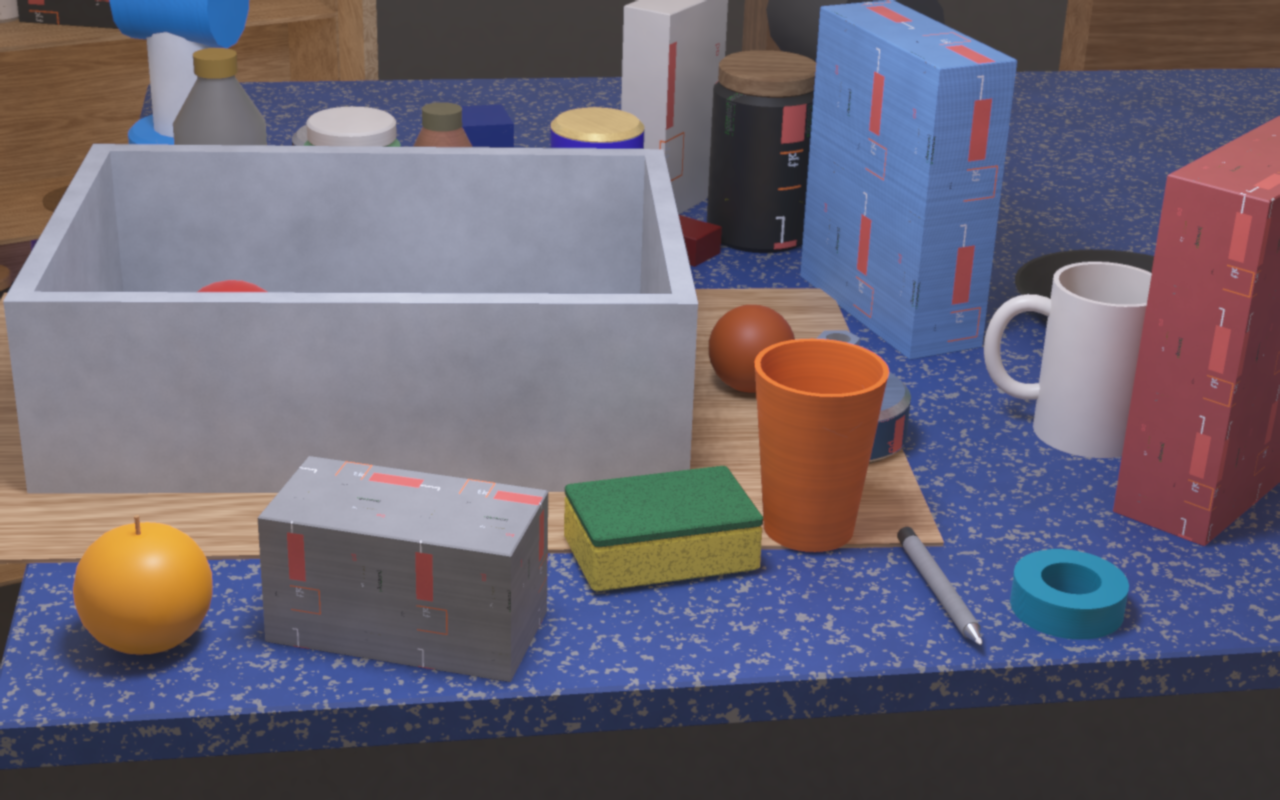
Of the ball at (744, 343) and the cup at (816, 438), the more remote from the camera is the ball.
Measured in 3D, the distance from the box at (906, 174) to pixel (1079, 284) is 14.2 cm.
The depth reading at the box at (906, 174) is 127.6 cm.
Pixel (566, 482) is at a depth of 112.4 cm.
